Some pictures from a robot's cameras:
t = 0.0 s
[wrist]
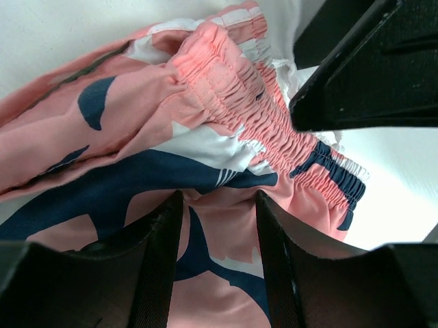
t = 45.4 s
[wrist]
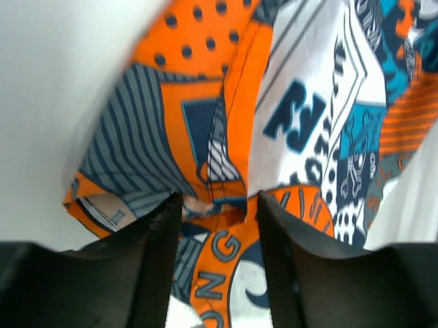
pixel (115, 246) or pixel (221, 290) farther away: pixel (221, 290)
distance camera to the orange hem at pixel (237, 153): 15.2 centimetres
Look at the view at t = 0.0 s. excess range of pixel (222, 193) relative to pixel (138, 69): 2.3 centimetres
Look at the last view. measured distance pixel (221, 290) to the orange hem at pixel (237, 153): 9.1 centimetres
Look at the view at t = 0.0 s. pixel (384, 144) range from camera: 20.2 centimetres
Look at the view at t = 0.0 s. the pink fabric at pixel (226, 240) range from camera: 15.8 centimetres
